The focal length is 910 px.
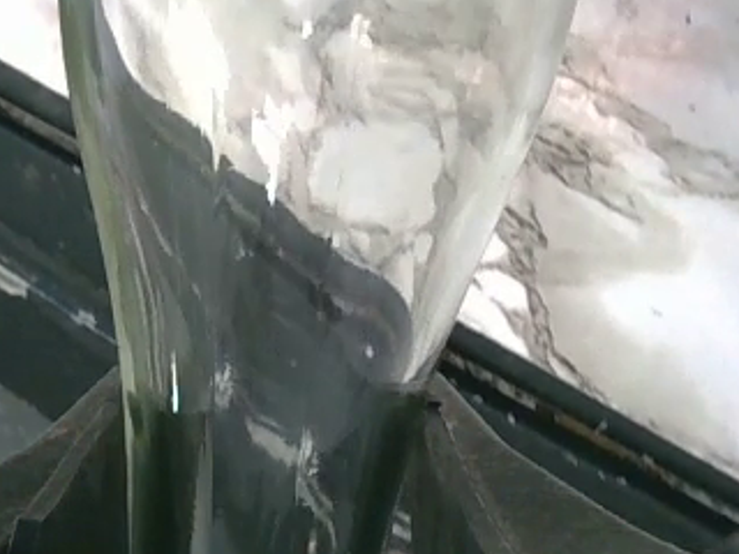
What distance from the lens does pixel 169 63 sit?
133 millimetres

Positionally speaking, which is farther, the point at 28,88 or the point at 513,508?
the point at 28,88

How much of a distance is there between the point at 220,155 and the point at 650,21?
0.455ft

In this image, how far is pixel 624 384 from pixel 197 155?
170 millimetres

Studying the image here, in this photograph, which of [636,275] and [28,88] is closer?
[636,275]

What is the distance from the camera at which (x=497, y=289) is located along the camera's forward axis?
272 millimetres

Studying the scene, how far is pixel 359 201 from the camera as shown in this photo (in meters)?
0.139

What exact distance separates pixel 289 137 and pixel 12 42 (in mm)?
248

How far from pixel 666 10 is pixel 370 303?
0.130 metres

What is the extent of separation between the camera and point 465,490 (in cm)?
9.6

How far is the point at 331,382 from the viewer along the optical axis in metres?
0.137

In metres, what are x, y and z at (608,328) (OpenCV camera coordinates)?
(0.067, 0.015, 0.259)

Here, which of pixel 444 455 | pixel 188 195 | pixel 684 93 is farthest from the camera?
pixel 684 93

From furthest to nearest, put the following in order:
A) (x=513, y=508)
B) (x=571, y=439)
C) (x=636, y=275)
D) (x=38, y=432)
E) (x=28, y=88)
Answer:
(x=38, y=432) > (x=28, y=88) > (x=571, y=439) > (x=636, y=275) > (x=513, y=508)

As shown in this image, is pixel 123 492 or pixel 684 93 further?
pixel 684 93

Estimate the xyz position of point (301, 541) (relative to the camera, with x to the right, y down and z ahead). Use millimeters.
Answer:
(-10, 40, 136)

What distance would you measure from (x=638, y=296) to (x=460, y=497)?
0.167 m

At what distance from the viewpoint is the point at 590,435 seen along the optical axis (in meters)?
0.275

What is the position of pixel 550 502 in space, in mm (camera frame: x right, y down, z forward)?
(18, 22, 90)

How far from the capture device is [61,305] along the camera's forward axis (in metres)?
0.372

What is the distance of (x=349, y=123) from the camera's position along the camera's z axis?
0.458 ft

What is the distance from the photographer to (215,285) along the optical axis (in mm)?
132

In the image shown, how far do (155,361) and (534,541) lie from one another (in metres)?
0.072
